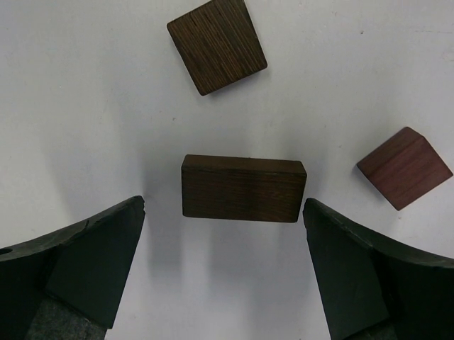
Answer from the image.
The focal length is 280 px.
[request] Quick check: is the dark oblong block at pixel [244, 188] within 0.32 in of the fingertips on the gripper, as the crow flies? Yes or no?
[reply] No.
[request] To get to the dark oblong block at pixel [244, 188], does the dark square block at pixel [217, 44] need to travel up or down in the frame?
[reply] Down.
